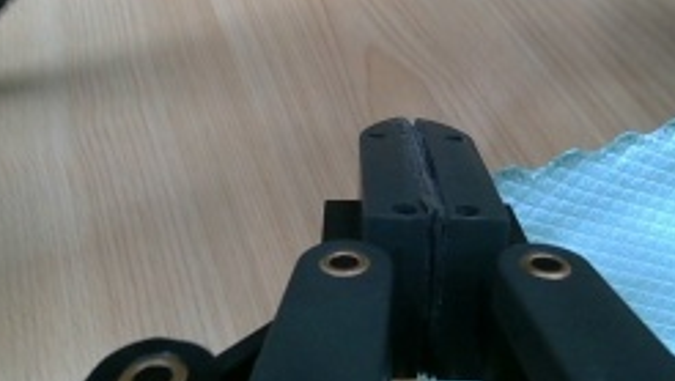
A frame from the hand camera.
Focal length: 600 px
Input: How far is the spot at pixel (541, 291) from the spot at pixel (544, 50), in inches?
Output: Taking depth into account, the spot at pixel (541, 291) and the spot at pixel (544, 50) are 6.5 inches apart.
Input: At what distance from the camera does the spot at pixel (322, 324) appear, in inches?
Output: The camera is separated from the spot at pixel (322, 324) by 2.5 inches.
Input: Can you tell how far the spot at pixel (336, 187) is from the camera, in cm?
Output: The depth of the spot at pixel (336, 187) is 17.9 centimeters.
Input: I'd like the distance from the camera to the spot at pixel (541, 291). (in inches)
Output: From where the picture was taken, the spot at pixel (541, 291) is about 2.7 inches away.
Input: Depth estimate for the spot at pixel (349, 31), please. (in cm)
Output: The distance between the lens and the spot at pixel (349, 31) is 21.6 centimeters.
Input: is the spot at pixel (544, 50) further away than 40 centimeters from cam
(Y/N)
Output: N
